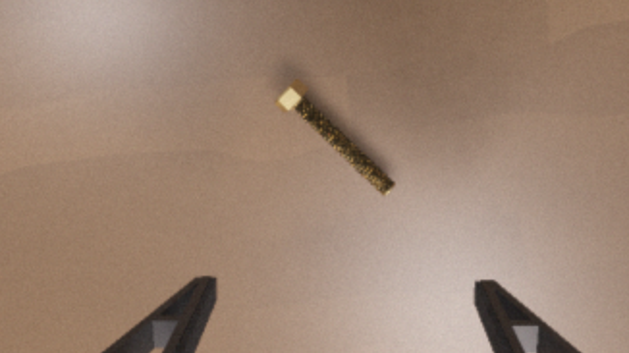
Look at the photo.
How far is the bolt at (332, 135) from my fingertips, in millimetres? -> Approx. 47 millimetres
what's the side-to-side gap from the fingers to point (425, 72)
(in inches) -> 1 inch right
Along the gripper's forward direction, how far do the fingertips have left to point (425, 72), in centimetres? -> Approx. 4 centimetres
